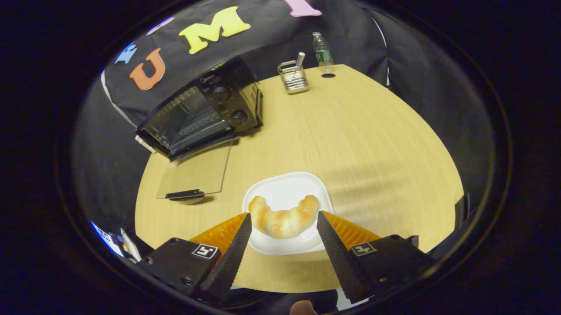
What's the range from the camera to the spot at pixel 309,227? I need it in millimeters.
Approx. 161 mm

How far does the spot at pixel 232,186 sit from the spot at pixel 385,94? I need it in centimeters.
Approx. 46.2 cm

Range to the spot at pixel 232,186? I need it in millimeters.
Approx. 250 mm

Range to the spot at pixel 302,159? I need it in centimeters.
Approx. 23.6 cm

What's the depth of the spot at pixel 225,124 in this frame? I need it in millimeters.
Approx. 314 mm

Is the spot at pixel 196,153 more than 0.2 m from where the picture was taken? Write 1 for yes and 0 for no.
1

